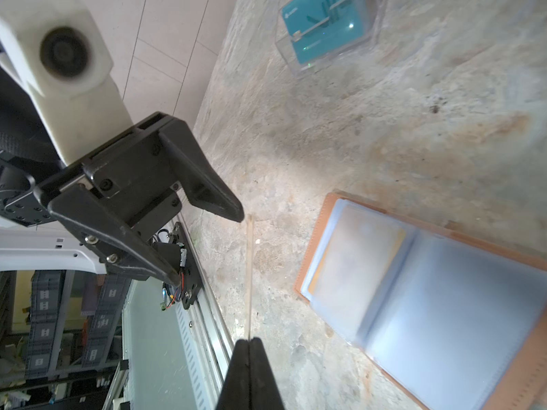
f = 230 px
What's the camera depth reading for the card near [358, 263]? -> 194 millimetres
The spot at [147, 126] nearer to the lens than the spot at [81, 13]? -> nope
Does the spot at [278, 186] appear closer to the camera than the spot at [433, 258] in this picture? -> nope
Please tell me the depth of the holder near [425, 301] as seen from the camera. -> 163 millimetres
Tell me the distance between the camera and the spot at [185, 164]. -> 158 millimetres
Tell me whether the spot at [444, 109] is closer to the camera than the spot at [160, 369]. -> yep
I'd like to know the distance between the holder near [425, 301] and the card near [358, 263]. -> 47 millimetres
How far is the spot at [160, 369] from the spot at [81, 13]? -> 569 millimetres
